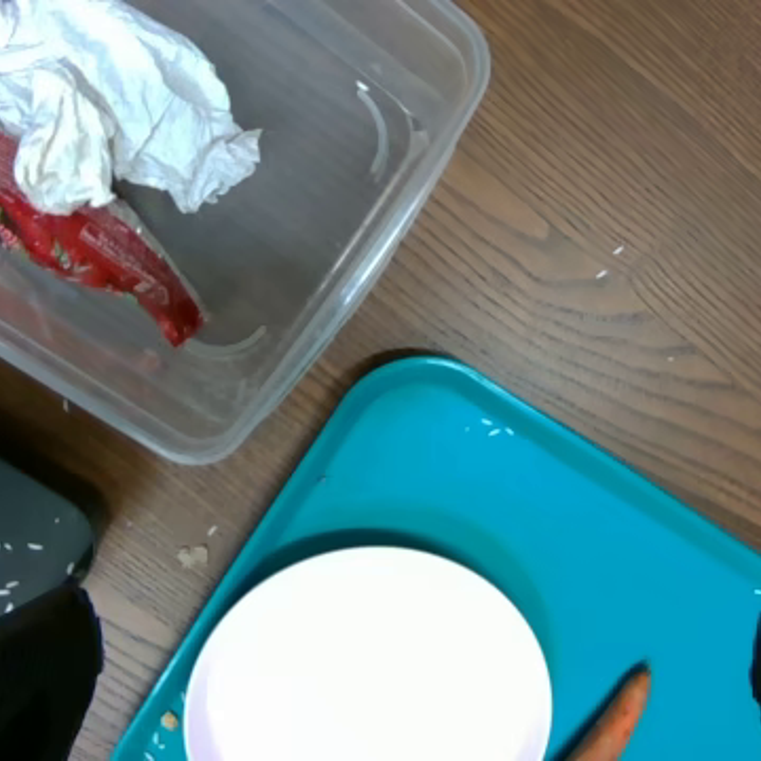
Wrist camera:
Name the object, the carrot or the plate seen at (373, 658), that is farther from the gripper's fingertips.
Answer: the carrot
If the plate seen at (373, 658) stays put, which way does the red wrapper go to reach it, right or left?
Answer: right
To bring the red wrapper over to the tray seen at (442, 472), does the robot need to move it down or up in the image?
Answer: down
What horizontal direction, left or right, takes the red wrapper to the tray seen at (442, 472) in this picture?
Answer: right
